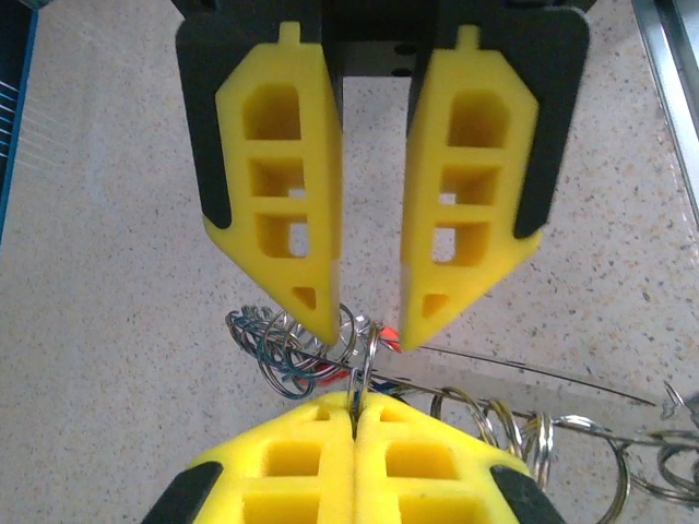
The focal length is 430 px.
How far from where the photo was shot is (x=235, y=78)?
7.4 centimetres

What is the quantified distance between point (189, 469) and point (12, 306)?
1.898 ft

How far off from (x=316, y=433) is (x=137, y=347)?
378mm

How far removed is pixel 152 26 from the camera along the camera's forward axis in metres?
0.50

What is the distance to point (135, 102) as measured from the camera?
47.8cm

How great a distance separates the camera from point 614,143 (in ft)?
0.83

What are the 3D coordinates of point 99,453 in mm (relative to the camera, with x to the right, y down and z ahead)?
(-229, 176, 386)

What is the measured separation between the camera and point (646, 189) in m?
0.24

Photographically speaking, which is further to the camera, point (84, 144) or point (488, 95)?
point (84, 144)

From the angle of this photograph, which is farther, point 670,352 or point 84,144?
point 84,144

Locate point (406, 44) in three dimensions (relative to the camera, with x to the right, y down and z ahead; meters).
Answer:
(0.014, -0.054, 0.105)

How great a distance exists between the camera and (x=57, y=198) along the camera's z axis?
508mm

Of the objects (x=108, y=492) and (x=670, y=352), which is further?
(x=108, y=492)

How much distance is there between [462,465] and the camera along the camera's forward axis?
0.207 feet

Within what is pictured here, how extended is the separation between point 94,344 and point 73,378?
0.136ft

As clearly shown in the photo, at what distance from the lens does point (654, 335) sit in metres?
0.23

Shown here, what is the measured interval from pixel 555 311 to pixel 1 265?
24.67 inches

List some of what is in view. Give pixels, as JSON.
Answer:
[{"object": "small split ring", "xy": [358, 378]}]
